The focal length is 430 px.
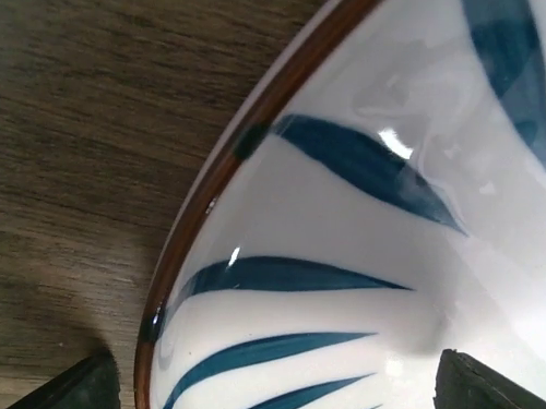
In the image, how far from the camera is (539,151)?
0.072 metres

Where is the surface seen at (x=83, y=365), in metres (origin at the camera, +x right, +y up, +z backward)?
(-0.038, -0.032, -0.083)

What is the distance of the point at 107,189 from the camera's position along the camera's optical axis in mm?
71

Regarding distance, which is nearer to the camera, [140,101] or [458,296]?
[140,101]

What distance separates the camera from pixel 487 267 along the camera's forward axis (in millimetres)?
86

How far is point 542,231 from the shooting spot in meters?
0.083

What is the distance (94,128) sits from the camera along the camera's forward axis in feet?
0.212

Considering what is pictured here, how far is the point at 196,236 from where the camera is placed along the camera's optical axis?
64 mm

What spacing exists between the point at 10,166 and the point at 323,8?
2.07 inches

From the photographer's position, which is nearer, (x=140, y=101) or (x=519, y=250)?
(x=140, y=101)

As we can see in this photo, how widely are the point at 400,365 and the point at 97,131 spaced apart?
0.271ft

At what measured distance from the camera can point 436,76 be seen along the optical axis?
0.201 feet

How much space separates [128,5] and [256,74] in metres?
0.019

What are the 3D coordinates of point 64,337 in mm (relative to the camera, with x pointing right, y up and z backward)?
(-43, -28, -87)

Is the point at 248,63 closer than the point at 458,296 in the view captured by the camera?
Yes

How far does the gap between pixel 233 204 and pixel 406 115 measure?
2.9 centimetres

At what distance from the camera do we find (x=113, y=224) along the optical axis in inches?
2.93

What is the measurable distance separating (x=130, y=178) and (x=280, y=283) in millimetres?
31

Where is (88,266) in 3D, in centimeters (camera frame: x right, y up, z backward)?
(-3.4, -1.2, -7.8)

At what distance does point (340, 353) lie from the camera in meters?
0.092
